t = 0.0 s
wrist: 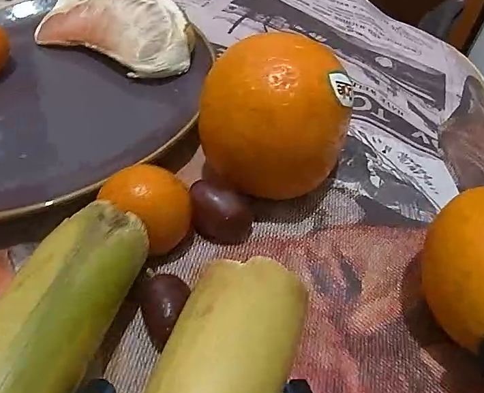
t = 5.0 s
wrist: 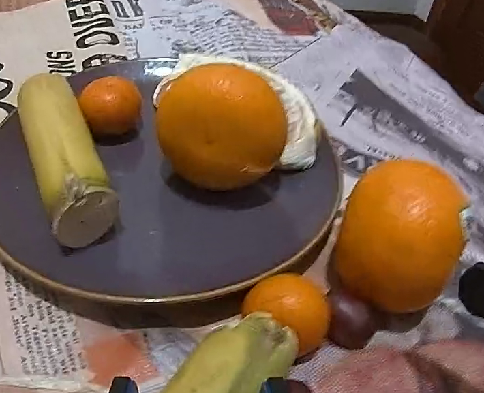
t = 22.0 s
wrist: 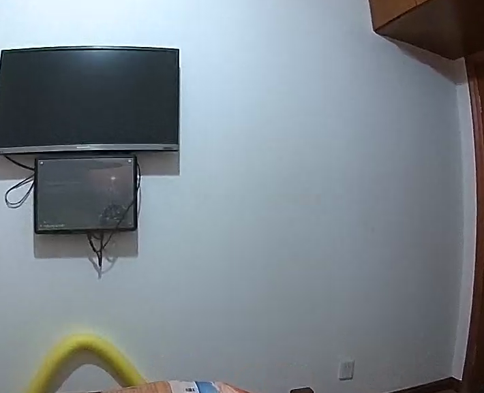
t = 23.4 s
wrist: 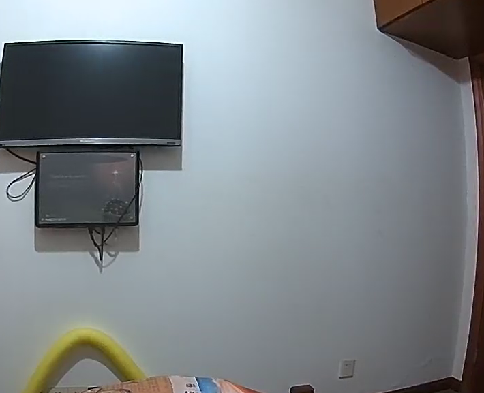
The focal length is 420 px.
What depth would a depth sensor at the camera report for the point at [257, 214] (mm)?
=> 1788 mm
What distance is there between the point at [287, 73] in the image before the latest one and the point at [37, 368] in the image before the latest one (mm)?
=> 1676 mm
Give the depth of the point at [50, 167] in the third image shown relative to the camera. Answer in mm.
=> 1445 mm
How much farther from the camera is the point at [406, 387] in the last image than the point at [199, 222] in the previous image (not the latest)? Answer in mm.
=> 380 mm
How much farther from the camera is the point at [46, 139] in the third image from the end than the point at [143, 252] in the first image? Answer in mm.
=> 48 mm
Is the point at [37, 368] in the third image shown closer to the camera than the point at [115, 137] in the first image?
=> No
